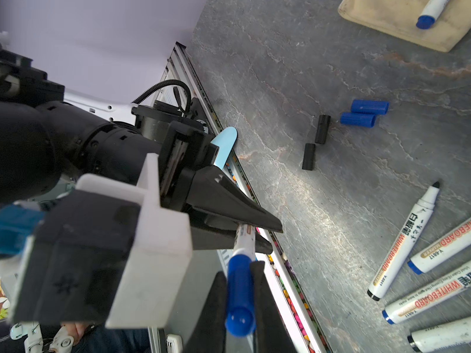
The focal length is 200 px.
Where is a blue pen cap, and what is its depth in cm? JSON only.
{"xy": [240, 319], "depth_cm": 7.3}
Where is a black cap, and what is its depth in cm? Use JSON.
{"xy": [409, 337], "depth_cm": 18.7}
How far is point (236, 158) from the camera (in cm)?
38.2
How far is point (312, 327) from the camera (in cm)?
26.9
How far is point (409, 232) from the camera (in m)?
0.188
